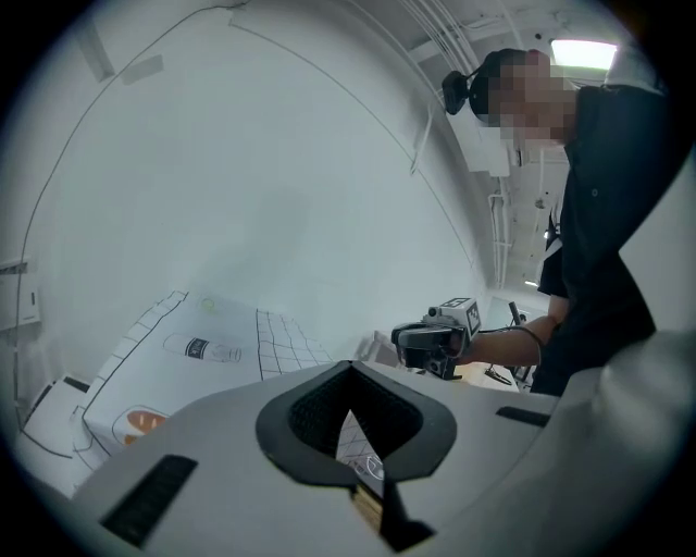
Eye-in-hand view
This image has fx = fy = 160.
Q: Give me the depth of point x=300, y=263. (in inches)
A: 33.0 inches.
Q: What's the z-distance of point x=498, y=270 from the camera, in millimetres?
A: Looks like 3431 millimetres.
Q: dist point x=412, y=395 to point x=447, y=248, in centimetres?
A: Straight line: 222.7 centimetres.
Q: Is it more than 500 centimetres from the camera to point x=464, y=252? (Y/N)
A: N
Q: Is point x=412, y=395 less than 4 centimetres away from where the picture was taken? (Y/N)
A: N
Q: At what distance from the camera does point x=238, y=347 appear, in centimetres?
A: Around 41.8 centimetres.
